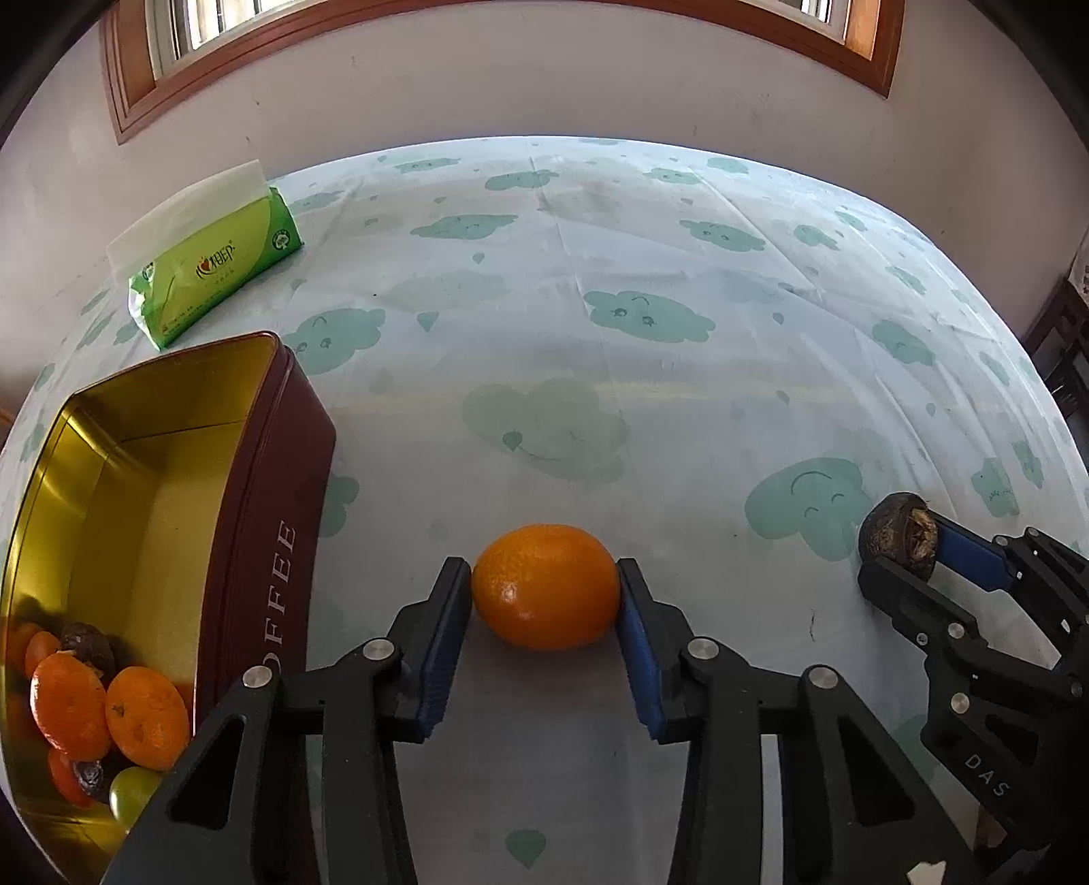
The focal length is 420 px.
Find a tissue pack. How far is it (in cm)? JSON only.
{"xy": [212, 273], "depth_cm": 19.6}
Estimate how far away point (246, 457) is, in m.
0.094
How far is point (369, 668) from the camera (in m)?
0.070
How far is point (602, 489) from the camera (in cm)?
14.5
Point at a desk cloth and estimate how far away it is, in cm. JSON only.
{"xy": [613, 286], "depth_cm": 21.0}
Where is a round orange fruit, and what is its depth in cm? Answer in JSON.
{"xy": [546, 586], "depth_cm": 9.8}
